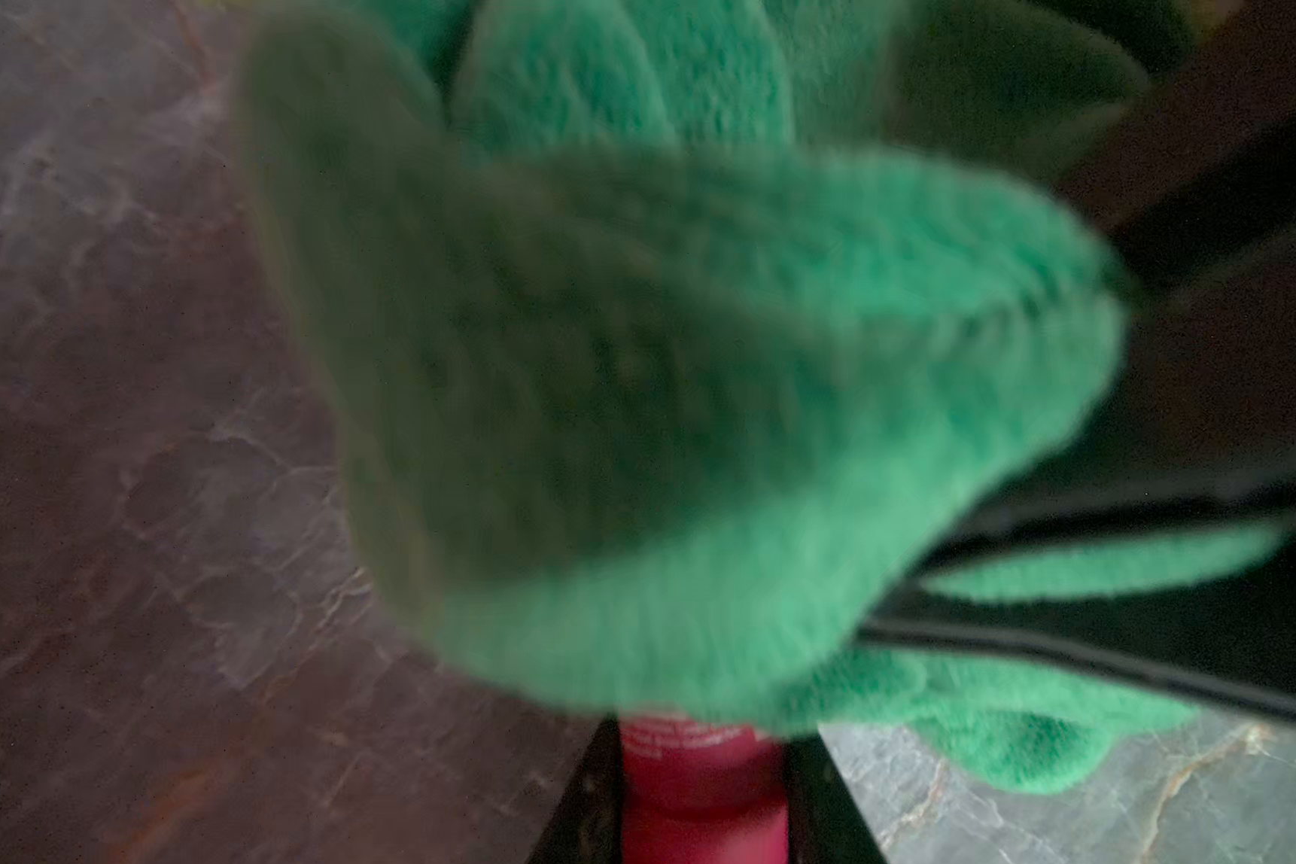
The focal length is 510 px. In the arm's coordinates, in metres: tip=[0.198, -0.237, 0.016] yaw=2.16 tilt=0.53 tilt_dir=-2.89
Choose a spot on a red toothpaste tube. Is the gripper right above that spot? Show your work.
Red toothpaste tube: pixel (701, 829)
Going straight down, the gripper lands at: (706, 734)
Gap right in the image: about -0.005 m
Gap up in the image: about -0.002 m
Image right, in the arm's axes = (cos(yaw), sin(yaw)) = (cos(2.16), sin(2.16)) = (-0.556, 0.831)
Image up, in the arm's axes = (-sin(yaw), cos(yaw)) = (-0.831, -0.556)
Move = gap right * image right + gap up * image up = -0.005 * (-0.556, 0.831) + (-0.002) * (-0.831, -0.556) = (0.004, -0.003) m
Goal = tip + move = (0.198, -0.237) + (0.004, -0.003) = (0.202, -0.240) m
Length of the move = sqrt(0.004^2 + (-0.003)^2) = 0.005 m
Lined up (within 0.02 m)? 0.005 < 0.02, so yes
